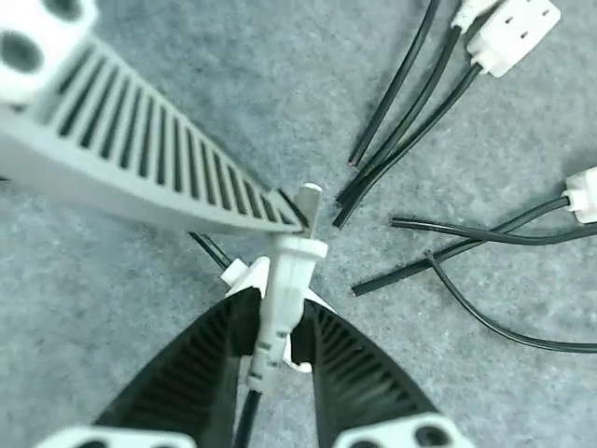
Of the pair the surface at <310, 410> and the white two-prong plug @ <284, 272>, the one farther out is the surface at <310, 410>.
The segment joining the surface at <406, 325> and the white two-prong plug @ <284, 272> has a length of 11.7 centimetres.
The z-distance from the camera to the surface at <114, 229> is 19.3 centimetres.
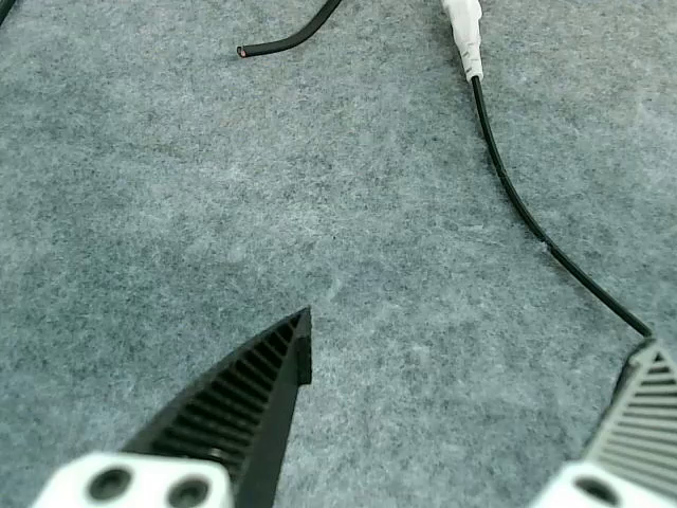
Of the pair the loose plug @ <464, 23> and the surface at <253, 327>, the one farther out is the loose plug @ <464, 23>.
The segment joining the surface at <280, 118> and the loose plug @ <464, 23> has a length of 9.1 centimetres.
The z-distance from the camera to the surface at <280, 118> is 20.9 centimetres.
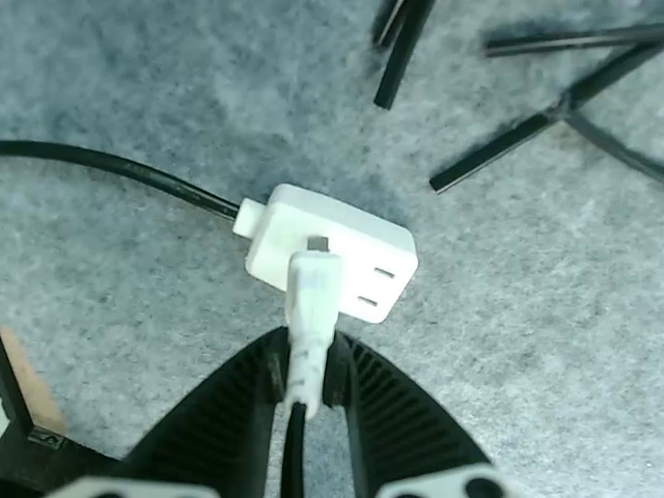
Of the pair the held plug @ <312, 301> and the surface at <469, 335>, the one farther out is the surface at <469, 335>.
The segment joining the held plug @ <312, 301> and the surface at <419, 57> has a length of 7.2 centimetres.
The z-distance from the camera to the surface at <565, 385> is 19.5 centimetres.
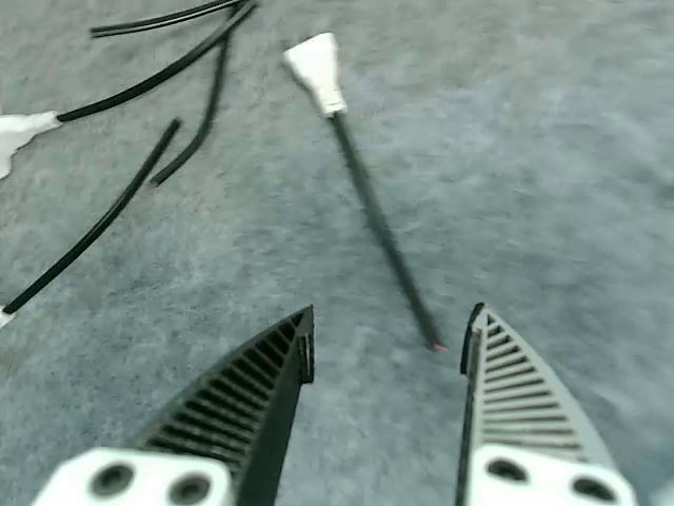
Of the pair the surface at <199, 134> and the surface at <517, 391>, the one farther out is the surface at <199, 134>.
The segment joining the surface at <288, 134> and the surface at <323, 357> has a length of 10.9 centimetres.
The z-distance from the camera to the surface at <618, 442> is 17.2 centimetres.
